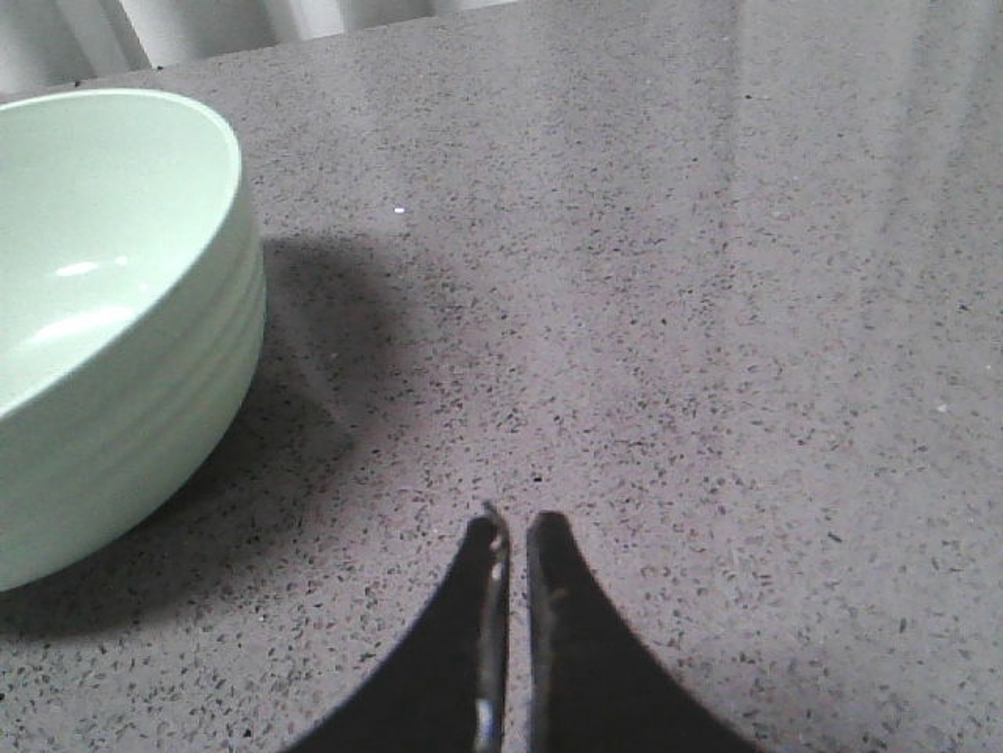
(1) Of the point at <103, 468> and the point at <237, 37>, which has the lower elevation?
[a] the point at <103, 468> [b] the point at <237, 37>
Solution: b
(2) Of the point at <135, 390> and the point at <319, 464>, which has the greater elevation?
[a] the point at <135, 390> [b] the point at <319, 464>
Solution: a
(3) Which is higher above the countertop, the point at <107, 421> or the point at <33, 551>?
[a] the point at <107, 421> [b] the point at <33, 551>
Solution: a
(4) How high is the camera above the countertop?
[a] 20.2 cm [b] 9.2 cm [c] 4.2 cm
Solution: a
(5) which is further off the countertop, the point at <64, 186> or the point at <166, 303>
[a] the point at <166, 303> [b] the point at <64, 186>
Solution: a
